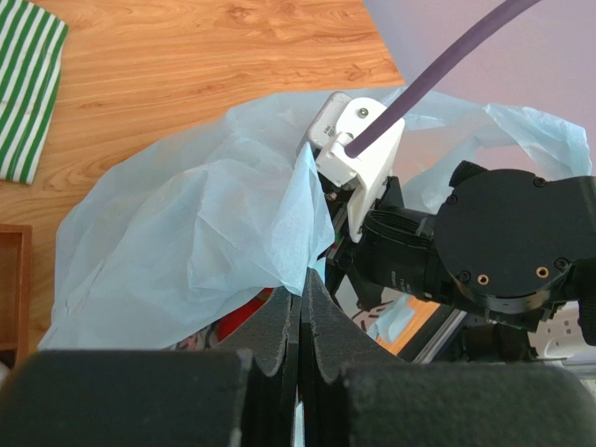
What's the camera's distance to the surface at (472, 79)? Somewhere near 31.2 in.
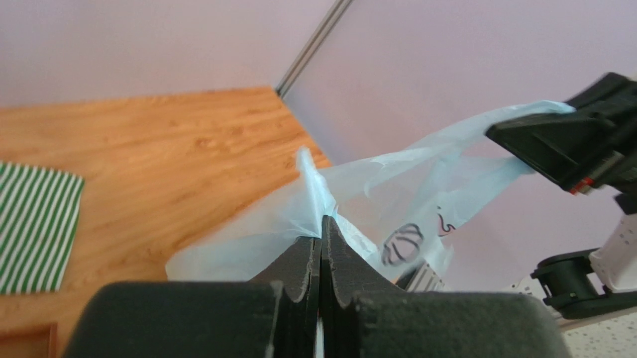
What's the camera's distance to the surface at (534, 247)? Somewhere near 31.8 in.
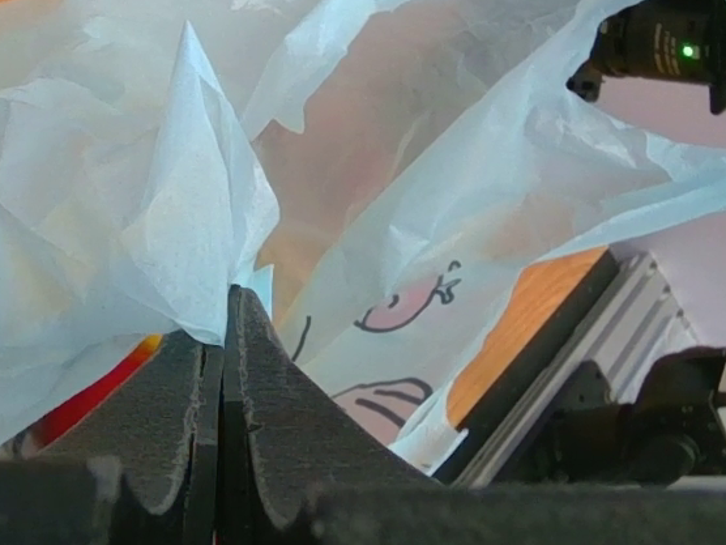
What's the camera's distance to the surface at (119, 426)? Somewhere near 3.4 in.
